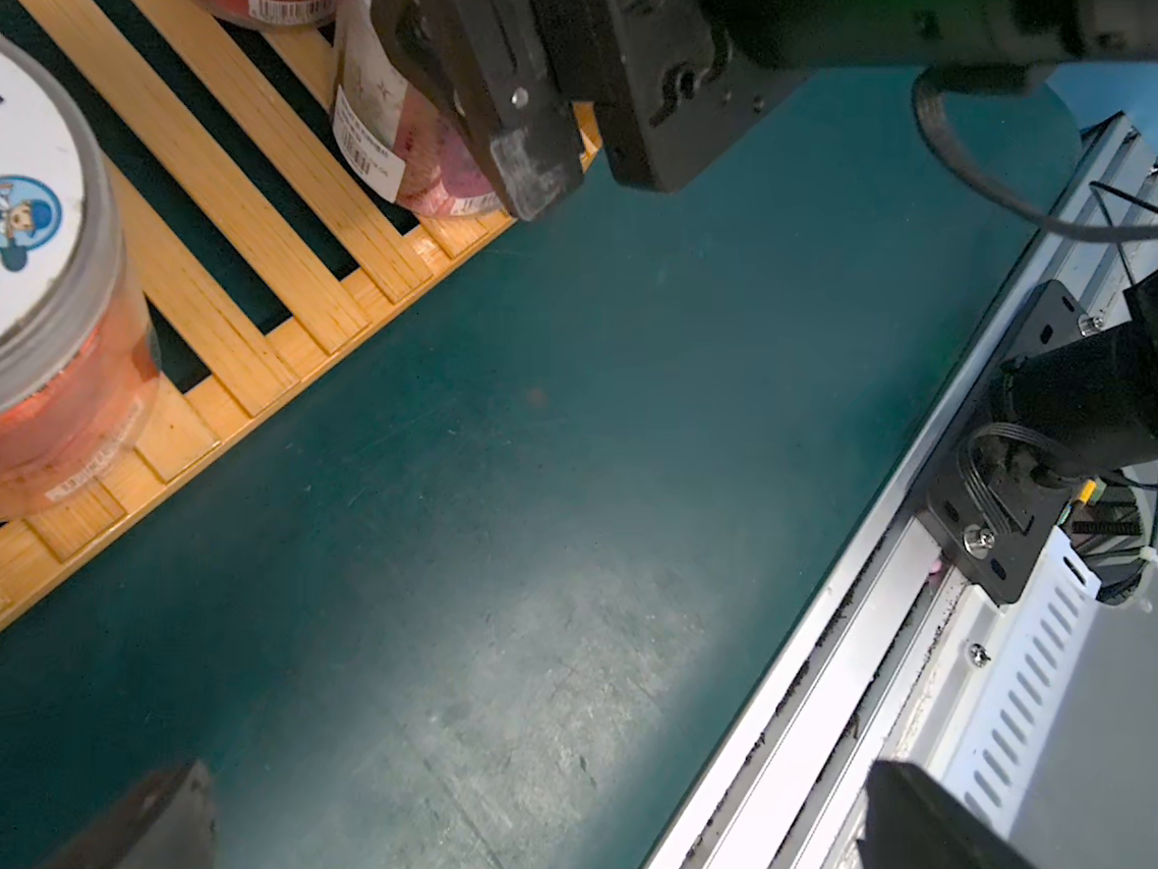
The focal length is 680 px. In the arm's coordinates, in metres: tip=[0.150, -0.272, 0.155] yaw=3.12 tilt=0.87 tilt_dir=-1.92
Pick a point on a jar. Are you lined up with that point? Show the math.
Jar: at (403, 143)
Where the gripper would land, going straight down: (377, 709)
Error right in the picture ≈ -0.012 m, ignoring height (the point only appears right of the landing spot because of the viewpoint)
Error up in the picture ≈ 0.165 m
Picture right, in the arm's axes = (cos(yaw), sin(yaw)) = (cos(3.12), sin(3.12)) = (-1.000, 0.022)
Picture up, in the arm's axes = (-sin(yaw), cos(yaw)) = (-0.022, -1.000)
Move = error right * picture right + error up * picture up = -0.012 * (-1.000, 0.022) + 0.165 * (-0.022, -1.000) = (0.008, -0.165) m
New position = tip + move = (0.150, -0.272) + (0.008, -0.165) = (0.158, -0.437) m
Length of the move = sqrt(0.008^2 + (-0.165)^2) = 0.165 m
Lined up (within 0.02 m)? 0.165 >= 0.02, so no
